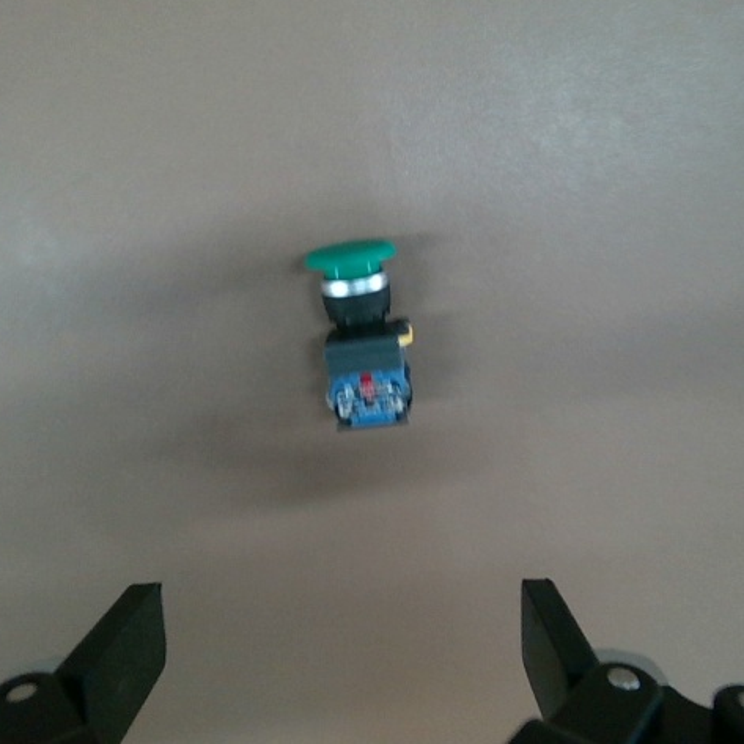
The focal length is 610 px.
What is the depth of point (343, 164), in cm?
26.3
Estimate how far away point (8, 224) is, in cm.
27.7
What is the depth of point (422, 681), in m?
0.34
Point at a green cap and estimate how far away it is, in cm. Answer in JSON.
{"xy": [349, 260], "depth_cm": 24.9}
